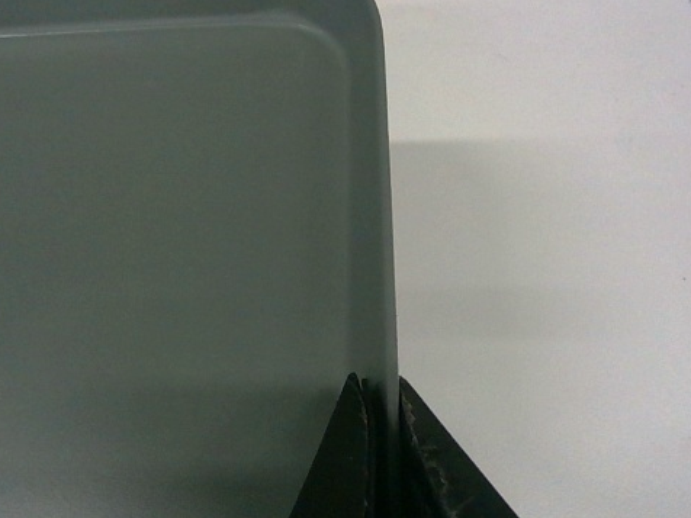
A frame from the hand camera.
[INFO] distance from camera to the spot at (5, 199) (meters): 0.132
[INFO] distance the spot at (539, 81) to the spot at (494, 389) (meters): 0.152
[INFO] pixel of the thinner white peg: thinner white peg not visible
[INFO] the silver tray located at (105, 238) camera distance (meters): 0.125
